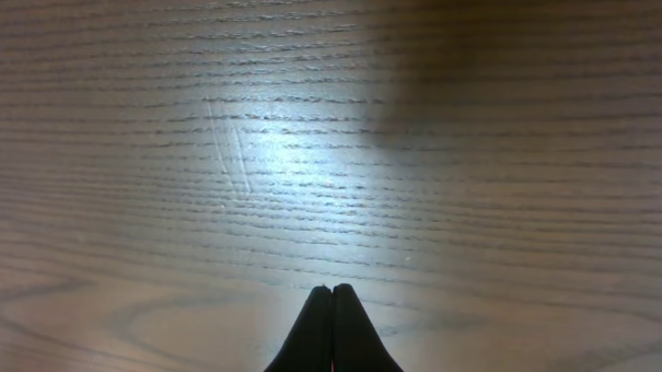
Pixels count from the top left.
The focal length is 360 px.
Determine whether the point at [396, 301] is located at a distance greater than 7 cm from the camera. yes
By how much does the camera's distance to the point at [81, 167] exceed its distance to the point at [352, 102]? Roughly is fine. roughly 3 cm
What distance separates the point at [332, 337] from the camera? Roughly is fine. roughly 7 cm
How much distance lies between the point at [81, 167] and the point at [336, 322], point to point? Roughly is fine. roughly 13 cm
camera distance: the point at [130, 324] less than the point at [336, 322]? no
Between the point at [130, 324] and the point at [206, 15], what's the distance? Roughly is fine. roughly 18 cm
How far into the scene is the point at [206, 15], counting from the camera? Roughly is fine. roughly 10 cm
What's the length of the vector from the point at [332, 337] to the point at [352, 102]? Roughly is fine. roughly 7 cm
